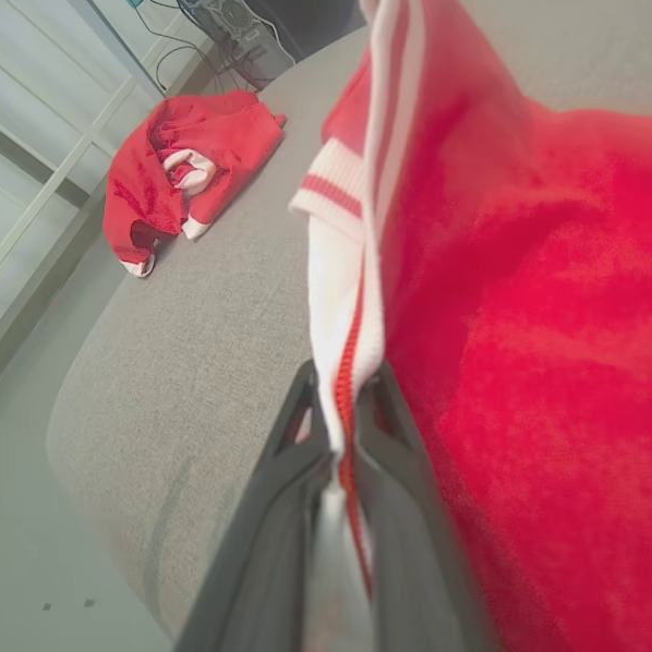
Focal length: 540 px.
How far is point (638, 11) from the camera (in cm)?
23.1
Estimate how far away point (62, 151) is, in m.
2.037
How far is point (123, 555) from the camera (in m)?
0.304
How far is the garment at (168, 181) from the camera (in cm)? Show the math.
Physical size ≈ 18.5 cm
Edges: (112, 248), (246, 91)
Apparent size = √((246 − 112)² + (248 − 91)²) = 206 px
Distance from the camera = focal length × physical size ÷ apparent size = 540 × 18.5 ÷ 206 = 48.5 cm
